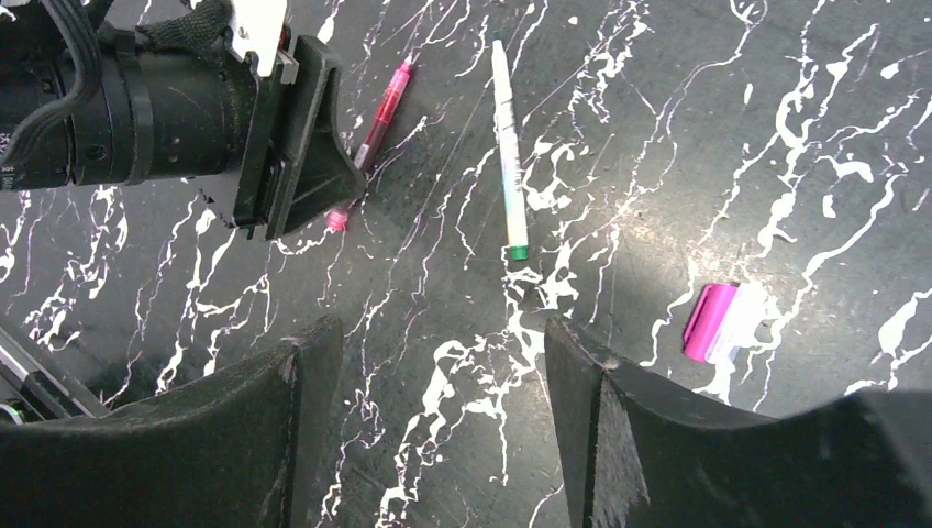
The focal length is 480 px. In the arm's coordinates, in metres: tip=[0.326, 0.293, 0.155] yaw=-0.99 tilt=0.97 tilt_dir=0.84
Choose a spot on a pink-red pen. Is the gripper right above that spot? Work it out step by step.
Pink-red pen: at (374, 140)
Going straight down, the gripper lands at: (531, 310)
Gap right in the picture ~ -0.098 m
Gap up in the picture ~ 0.107 m
Picture right, in the arm's axes = (cos(yaw), sin(yaw)) = (cos(-0.99), sin(-0.99)) = (0.549, -0.836)
Picture up, in the arm's axes = (-sin(yaw), cos(yaw)) = (0.836, 0.549)
Move = gap right * picture right + gap up * picture up = -0.098 * (0.549, -0.836) + 0.107 * (0.836, 0.549) = (0.036, 0.141) m
Target = tip + move = (0.326, 0.293) + (0.036, 0.141) = (0.362, 0.434) m
Distance to move = sqrt(0.036**2 + 0.141**2) = 0.146 m
Lined up (within 0.02 m)? 0.146 >= 0.02, so no
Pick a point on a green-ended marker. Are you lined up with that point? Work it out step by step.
Green-ended marker: at (516, 219)
Going straight down, the gripper lands at: (531, 310)
Gap right in the picture ~ -0.008 m
Gap up in the picture ~ 0.053 m
Picture right, in the arm's axes = (cos(yaw), sin(yaw)) = (cos(-0.99), sin(-0.99)) = (0.549, -0.836)
Picture up, in the arm's axes = (-sin(yaw), cos(yaw)) = (0.836, 0.549)
Move = gap right * picture right + gap up * picture up = -0.008 * (0.549, -0.836) + 0.053 * (0.836, 0.549) = (0.040, 0.036) m
Target = tip + move = (0.326, 0.293) + (0.040, 0.036) = (0.366, 0.329) m
Distance to move = sqrt(0.040**2 + 0.036**2) = 0.054 m
Lined up (within 0.02 m)? 0.054 >= 0.02, so no
